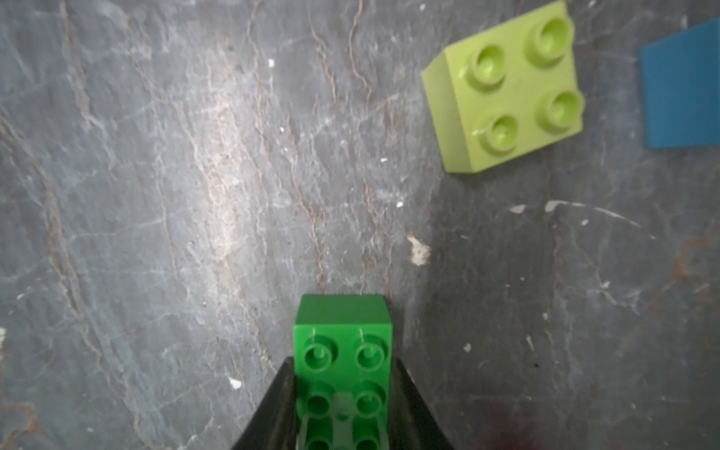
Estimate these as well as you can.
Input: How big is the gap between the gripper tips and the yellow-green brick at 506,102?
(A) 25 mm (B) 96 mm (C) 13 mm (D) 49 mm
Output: (B)
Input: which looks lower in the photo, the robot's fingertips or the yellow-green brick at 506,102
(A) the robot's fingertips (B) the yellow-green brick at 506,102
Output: (A)
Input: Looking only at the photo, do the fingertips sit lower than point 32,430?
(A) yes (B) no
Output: (B)
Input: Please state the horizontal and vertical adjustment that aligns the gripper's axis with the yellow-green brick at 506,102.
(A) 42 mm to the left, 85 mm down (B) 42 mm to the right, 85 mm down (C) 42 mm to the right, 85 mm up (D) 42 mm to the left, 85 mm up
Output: (C)
